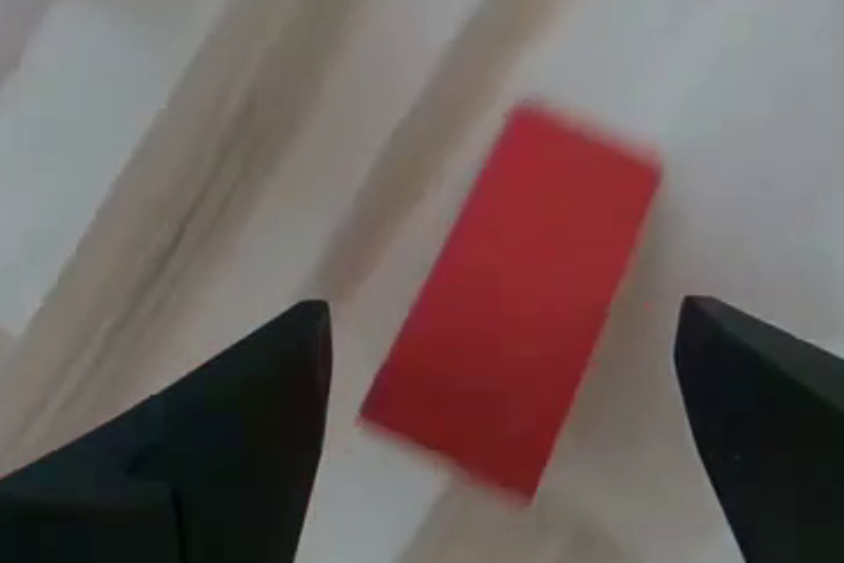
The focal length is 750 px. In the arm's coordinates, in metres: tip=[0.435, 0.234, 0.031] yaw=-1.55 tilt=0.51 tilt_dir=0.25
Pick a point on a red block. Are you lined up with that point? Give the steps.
Red block: pixel (582, 213)
Spot straight below the gripper: (513, 330)
Error right in the image ≈ 0.011 m
Error up in the image ≈ 0.020 m
Image right, in the arm's axes = (cos(yaw), sin(yaw)) = (cos(-1.55), sin(-1.55)) = (0.021, -1.000)
Image up, in the arm's axes = (-sin(yaw), cos(yaw)) = (1.000, 0.021)
Move = error right · image right + error up · image up = 0.011 · (0.021, -1.000) + 0.020 · (1.000, 0.021) = (0.020, -0.011) m
New position = tip + move = (0.435, 0.234) + (0.020, -0.011) = (0.455, 0.223) m
Length of the move = √(0.020² + (-0.011)²) = 0.023 m
Lined up (within 0.02 m)? 0.023 ≥ 0.02, so no
